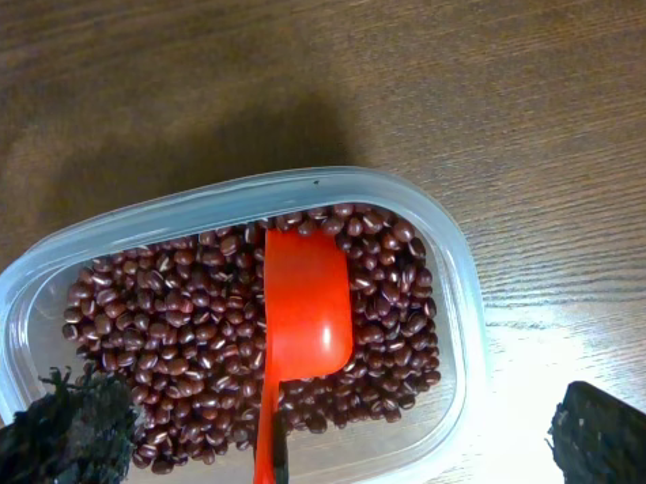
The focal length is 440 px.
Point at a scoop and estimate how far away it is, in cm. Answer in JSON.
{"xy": [308, 312], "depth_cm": 14.6}
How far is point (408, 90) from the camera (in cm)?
19.5
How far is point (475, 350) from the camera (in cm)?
14.5
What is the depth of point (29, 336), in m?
0.146
